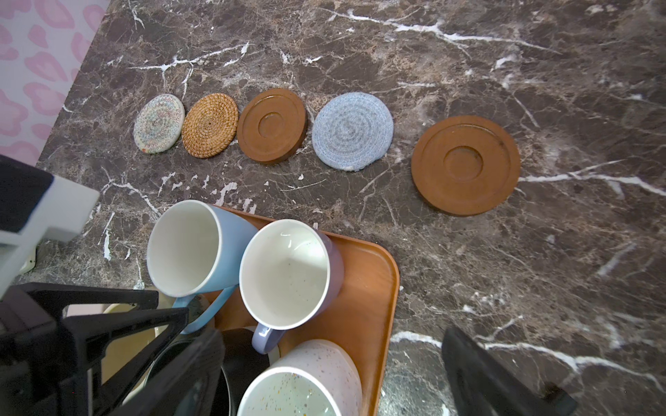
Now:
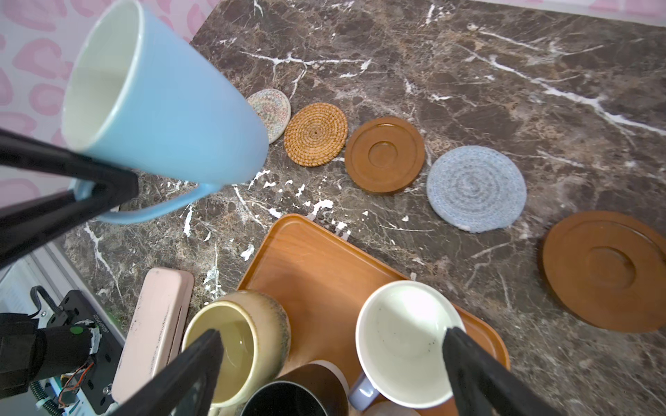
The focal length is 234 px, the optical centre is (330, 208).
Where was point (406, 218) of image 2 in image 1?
[301, 177]
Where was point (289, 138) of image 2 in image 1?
[186, 135]
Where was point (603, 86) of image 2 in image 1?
[439, 12]
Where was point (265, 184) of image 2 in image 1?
[173, 186]
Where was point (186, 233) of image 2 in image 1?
[107, 257]
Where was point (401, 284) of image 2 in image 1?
[272, 226]
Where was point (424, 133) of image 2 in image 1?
[305, 96]
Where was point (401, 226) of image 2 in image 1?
[298, 185]
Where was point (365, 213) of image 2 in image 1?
[266, 184]
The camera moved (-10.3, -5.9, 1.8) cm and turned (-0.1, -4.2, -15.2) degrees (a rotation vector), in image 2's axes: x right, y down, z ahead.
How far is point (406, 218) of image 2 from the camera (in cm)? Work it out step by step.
In image 1: (301, 177)
Lens distortion: small
With the camera's turn undone = (301, 177) rotated by (0.1, 4.2, 15.2) degrees = (327, 173)
Shift in x = 327 - 406 = -79 px
Pixels from centre = 327 - 330 = -3 px
Depth = (focal length * move right - pixels from centre * move ahead) / shift = (234 * (-10.3) - (-3) * 1.8) / (-79) = (-2410.2 - (-5.4)) / (-79) = -2404.8 / (-79) = 30.4 cm
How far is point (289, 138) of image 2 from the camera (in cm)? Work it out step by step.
In image 1: (186, 135)
Lens distortion: small
With the camera's turn undone = (186, 135) rotated by (0.1, 4.2, 15.2) degrees = (231, 106)
Shift in x = 231 - 289 = -58 px
Pixels from centre = 231 - 330 = -99 px
Depth = (focal length * move right - pixels from centre * move ahead) / shift = (234 * (-10.3) - (-99) * 1.8) / (-58) = (-2410.2 - (-178.2)) / (-58) = -2232 / (-58) = 38.5 cm
